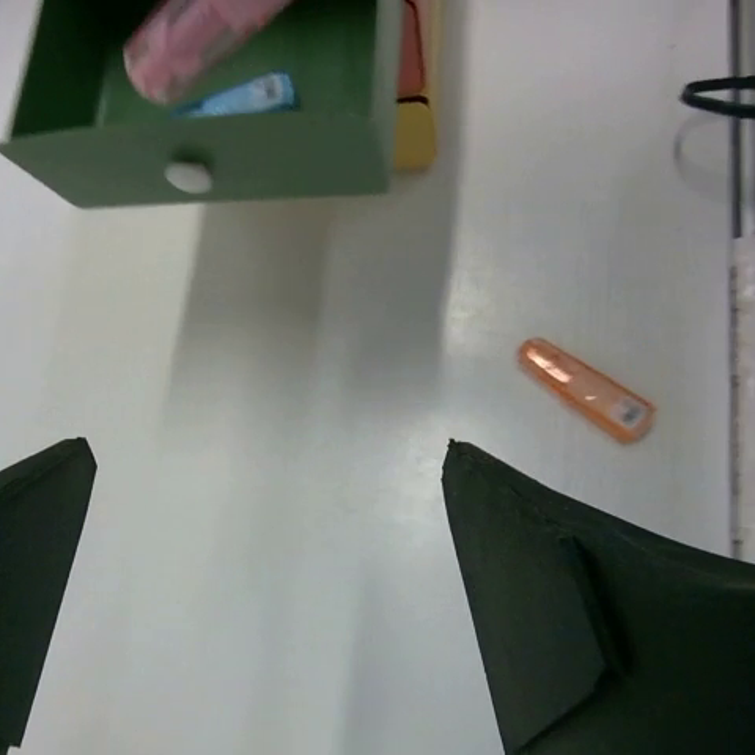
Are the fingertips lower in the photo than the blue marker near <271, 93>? Yes.
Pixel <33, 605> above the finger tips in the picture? No.
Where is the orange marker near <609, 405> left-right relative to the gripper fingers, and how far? Maybe 19.6cm to the right.
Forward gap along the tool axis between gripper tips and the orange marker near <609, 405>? Roughly 13.7cm ahead of the tips.
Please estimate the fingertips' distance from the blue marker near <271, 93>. The gap is 23.3cm.
